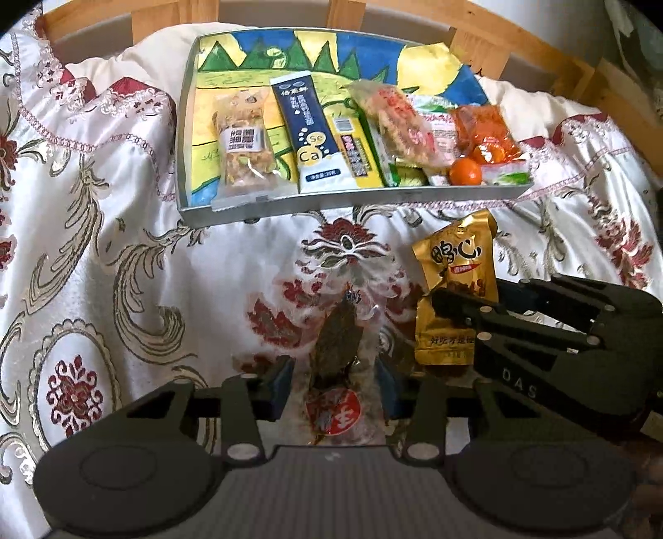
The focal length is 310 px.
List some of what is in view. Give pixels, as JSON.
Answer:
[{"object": "clear meat packet", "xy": [335, 344]}]

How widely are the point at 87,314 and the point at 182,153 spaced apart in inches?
5.84

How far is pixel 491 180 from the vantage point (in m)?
0.277

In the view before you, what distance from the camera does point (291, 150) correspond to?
253mm

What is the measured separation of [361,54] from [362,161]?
19.6 cm

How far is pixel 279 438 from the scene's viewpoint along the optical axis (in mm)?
158

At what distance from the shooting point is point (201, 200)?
22.9 centimetres

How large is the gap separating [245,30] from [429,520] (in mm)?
420

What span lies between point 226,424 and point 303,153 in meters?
0.223

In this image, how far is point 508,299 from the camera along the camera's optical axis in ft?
0.570

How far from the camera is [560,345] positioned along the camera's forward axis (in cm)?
10.7

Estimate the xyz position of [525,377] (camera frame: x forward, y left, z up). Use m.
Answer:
(0.098, -0.074, -0.034)

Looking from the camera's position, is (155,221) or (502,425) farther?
(155,221)

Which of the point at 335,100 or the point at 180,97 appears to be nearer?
the point at 180,97

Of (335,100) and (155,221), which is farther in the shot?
(335,100)

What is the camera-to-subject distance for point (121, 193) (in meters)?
0.168

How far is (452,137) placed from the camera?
0.966 feet

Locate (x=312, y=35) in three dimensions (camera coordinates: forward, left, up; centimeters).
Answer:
(28.1, 2.6, 31.0)
